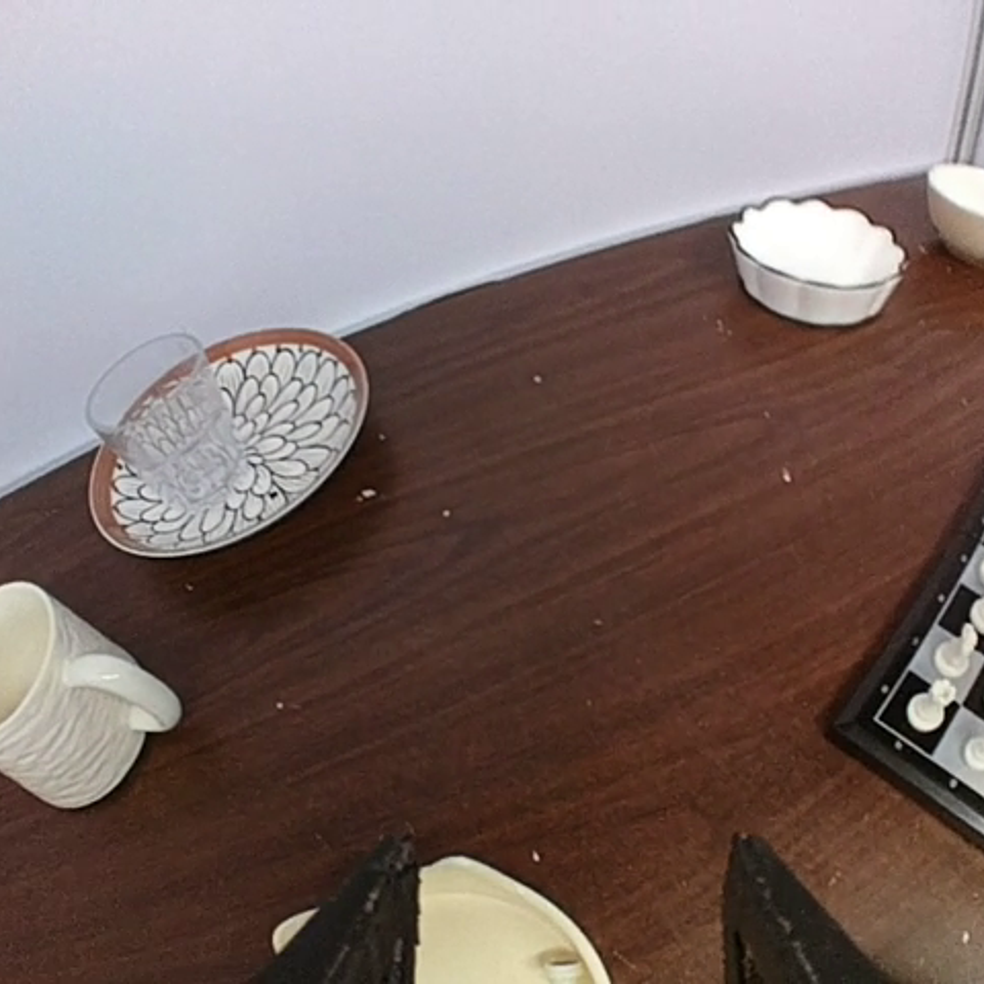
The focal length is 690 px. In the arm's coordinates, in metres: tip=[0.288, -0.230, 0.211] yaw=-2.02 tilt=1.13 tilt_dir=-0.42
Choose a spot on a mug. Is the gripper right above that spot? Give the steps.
Mug: pixel (39, 695)
Going straight down, the gripper lands at: (605, 954)
Gap right in the picture: about -0.252 m
Gap up in the picture: about 0.074 m
Picture right, in the arm's axes = (cos(yaw), sin(yaw)) = (cos(-2.02), sin(-2.02)) = (-0.434, -0.901)
Picture up, in the arm's axes = (-sin(yaw), cos(yaw)) = (0.901, -0.434)
Move = gap right * picture right + gap up * picture up = -0.252 * (-0.434, -0.901) + 0.074 * (0.901, -0.434) = (0.176, 0.195) m
New position = tip + move = (0.288, -0.230) + (0.176, 0.195) = (0.464, -0.035) m
Distance to move = sqrt(0.176^2 + 0.195^2) = 0.263 m
Lined up (within 0.02 m)? 0.263 >= 0.02, so no
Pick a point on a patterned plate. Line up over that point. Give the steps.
Patterned plate: pixel (294, 384)
Going straight down, the gripper lands at: (605, 954)
Gap right in the picture: about -0.214 m
Gap up in the picture: about 0.351 m
Picture right, in the arm's axes = (cos(yaw), sin(yaw)) = (cos(-2.02), sin(-2.02)) = (-0.434, -0.901)
Picture up, in the arm's axes = (-sin(yaw), cos(yaw)) = (0.901, -0.434)
Move = gap right * picture right + gap up * picture up = -0.214 * (-0.434, -0.901) + 0.351 * (0.901, -0.434) = (0.409, 0.040) m
New position = tip + move = (0.288, -0.230) + (0.409, 0.040) = (0.697, -0.190) m
Distance to move = sqrt(0.409^2 + 0.040^2) = 0.411 m
Lined up already (within 0.02 m)? 0.411 >= 0.02, so no
